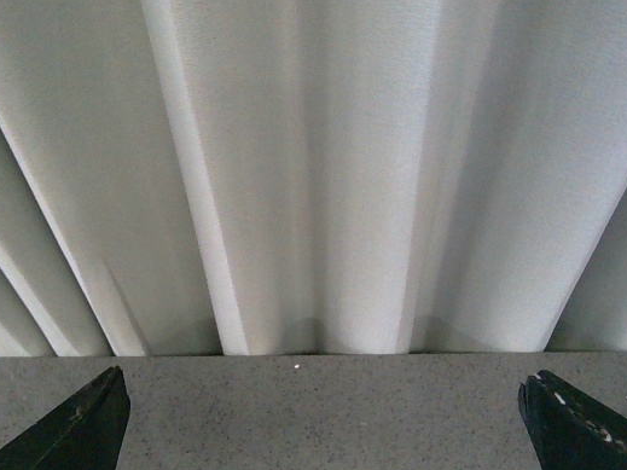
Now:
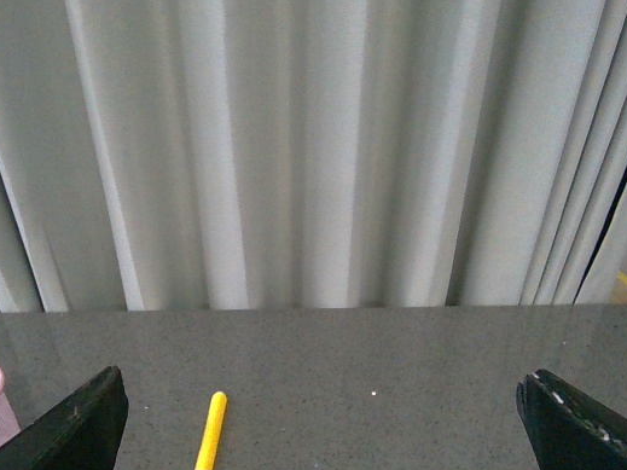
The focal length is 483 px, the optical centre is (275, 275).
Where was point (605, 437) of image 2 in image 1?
on the gripper
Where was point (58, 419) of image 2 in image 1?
on the gripper
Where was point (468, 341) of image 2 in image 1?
out of view
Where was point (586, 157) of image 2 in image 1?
out of view
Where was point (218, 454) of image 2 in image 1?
out of view
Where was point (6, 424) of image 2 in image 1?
out of view
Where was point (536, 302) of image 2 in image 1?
out of view
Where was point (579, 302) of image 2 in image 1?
out of view
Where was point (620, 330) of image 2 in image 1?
out of view
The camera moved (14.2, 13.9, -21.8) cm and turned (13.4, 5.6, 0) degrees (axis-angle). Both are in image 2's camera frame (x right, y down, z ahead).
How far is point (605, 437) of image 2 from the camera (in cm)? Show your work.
Match in image 1: it moves with the camera, so can't triangulate
Estimated depth ≈ 7.5 cm
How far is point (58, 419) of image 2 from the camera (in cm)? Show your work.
Match in image 1: it moves with the camera, so can't triangulate
Estimated depth ≈ 8.0 cm
